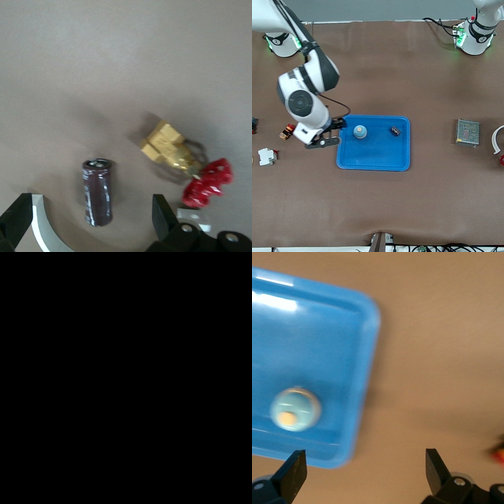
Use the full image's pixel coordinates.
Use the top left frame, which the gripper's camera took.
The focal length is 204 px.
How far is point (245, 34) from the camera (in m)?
0.176
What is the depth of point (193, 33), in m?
0.181
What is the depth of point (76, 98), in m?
0.208
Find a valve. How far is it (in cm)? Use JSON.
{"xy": [182, 157], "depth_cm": 17.9}
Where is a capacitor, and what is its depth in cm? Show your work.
Location: (97, 192)
Endpoints: (96, 225), (97, 158)
Size in the image = √((97 − 96)² + (225 − 158)²) = 67 px
Physical size ≈ 6.6 cm
Depth = focal length × physical size ÷ size in the image = 204 × 6.6 ÷ 67 = 20.1 cm
